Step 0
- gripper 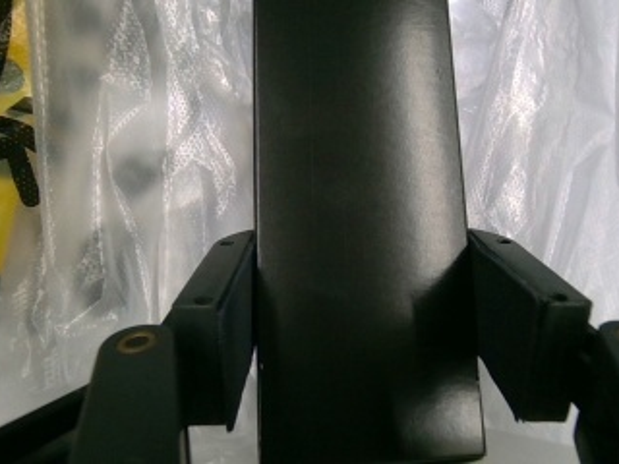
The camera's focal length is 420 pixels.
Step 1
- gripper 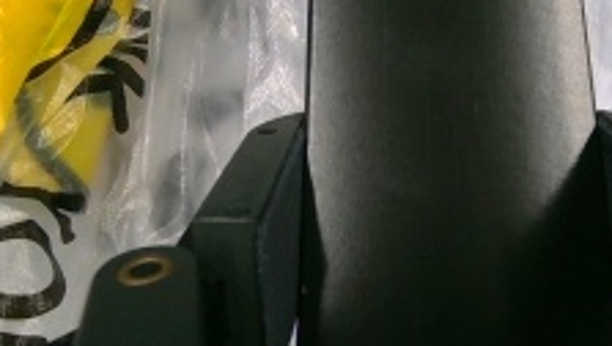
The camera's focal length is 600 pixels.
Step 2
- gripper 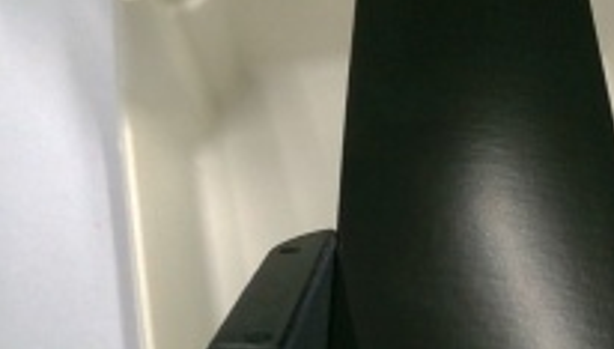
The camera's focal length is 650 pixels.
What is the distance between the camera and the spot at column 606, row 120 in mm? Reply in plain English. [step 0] The spot at column 606, row 120 lies at roughly 136 mm from the camera.
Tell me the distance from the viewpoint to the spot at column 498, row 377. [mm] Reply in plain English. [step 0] The spot at column 498, row 377 sits 79 mm from the camera.
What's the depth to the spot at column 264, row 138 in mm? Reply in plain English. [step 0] The spot at column 264, row 138 lies at roughly 95 mm from the camera.
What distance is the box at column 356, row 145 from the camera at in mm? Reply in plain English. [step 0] Seen from the camera, the box at column 356, row 145 lies at a depth of 94 mm.
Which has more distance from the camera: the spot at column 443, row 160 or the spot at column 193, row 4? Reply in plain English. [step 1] Of the spot at column 193, row 4 and the spot at column 443, row 160, the more remote from the camera is the spot at column 193, row 4.
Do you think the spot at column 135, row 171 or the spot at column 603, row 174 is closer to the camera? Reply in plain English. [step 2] Comparing the spot at column 135, row 171 and the spot at column 603, row 174, the smaller distance from the camera belongs to the spot at column 603, row 174.
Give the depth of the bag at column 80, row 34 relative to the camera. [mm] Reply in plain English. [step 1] The camera sees the bag at column 80, row 34 at a depth of 213 mm.
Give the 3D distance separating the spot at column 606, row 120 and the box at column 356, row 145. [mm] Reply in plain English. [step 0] Between the spot at column 606, row 120 and the box at column 356, row 145, the distance is 100 mm.
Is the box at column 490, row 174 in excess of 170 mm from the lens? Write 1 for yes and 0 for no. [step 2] 0
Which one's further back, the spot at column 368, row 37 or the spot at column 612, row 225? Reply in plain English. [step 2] Depth comparison of the spot at column 368, row 37 and the spot at column 612, row 225: the farther is the spot at column 368, row 37.
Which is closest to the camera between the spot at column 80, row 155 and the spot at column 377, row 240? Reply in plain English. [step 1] Of the spot at column 80, row 155 and the spot at column 377, row 240, the shallower in depth is the spot at column 377, row 240.
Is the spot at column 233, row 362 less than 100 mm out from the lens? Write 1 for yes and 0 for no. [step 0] 1
